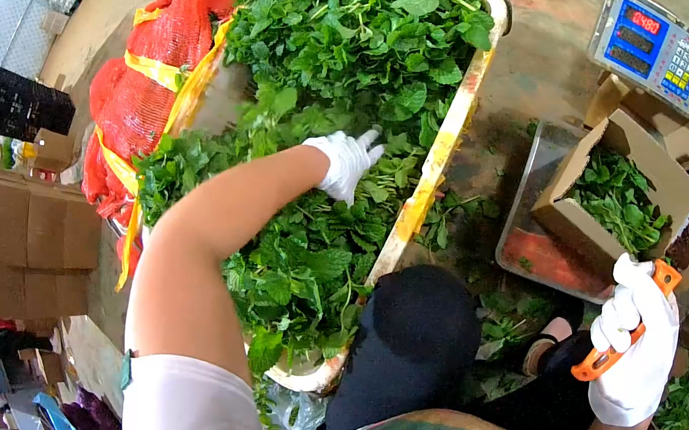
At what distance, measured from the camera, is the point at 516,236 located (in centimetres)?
53.4

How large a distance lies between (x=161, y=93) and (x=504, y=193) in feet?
2.543

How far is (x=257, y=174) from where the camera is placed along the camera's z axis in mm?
319

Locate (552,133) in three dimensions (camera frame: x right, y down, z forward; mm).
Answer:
(419, -160, 516)

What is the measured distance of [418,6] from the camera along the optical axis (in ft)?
0.990

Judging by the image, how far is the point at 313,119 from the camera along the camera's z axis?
0.419m

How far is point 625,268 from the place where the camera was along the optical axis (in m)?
0.157

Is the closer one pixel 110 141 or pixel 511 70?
pixel 110 141

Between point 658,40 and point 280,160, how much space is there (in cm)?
57.2

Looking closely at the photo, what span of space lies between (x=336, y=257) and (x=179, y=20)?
0.570m

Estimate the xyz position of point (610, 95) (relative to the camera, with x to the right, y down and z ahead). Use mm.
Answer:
(538, -237, 429)

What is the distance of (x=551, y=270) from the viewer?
0.500 metres

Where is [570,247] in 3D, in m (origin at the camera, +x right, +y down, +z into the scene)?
(0.425, 0.072, 0.480)

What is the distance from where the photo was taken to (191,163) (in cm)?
46.9

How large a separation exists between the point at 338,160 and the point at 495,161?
422 millimetres

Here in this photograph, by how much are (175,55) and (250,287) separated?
0.503 metres

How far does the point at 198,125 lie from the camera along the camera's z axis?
54.2 centimetres

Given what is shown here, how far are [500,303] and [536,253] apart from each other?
0.511ft

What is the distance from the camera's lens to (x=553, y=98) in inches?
23.22
